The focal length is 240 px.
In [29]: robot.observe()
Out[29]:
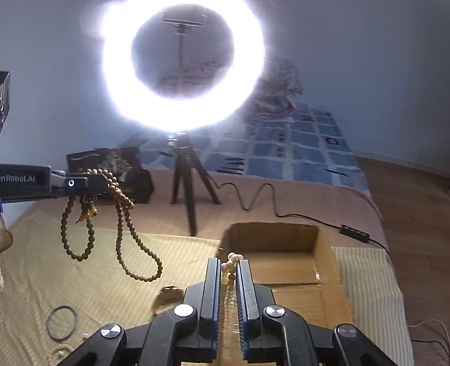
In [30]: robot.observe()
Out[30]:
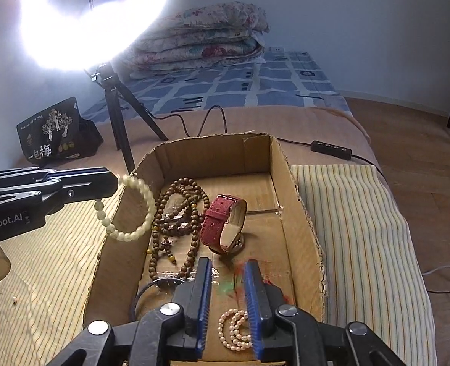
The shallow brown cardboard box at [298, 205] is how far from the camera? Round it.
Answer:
approx. 21 centimeters
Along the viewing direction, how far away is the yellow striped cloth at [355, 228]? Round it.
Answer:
approx. 24 centimeters
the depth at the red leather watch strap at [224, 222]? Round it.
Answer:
approx. 21 centimeters
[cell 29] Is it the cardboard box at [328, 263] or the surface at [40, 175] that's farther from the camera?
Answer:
the cardboard box at [328, 263]
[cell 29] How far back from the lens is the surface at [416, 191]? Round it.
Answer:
approx. 118 centimeters
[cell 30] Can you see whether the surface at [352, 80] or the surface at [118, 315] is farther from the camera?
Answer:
the surface at [352, 80]
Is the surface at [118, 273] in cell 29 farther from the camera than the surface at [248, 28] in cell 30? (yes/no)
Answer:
no
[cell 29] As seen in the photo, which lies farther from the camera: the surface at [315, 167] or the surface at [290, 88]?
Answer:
the surface at [290, 88]
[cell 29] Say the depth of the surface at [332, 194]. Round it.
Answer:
approx. 58 centimeters
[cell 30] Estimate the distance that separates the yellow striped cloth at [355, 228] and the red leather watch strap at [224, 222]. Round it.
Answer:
approx. 16 centimeters
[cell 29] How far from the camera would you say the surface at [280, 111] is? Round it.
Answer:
approx. 114 centimeters
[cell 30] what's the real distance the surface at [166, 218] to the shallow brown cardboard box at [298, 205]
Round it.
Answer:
approx. 16 centimeters
